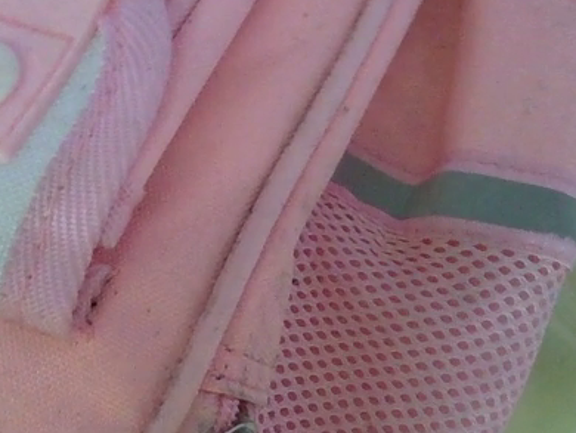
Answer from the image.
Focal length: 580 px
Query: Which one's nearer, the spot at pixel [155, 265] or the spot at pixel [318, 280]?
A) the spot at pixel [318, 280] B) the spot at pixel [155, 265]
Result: B
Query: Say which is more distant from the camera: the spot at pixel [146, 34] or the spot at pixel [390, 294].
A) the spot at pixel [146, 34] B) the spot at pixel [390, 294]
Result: B
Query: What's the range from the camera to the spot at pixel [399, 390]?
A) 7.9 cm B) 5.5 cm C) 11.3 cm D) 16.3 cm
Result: C
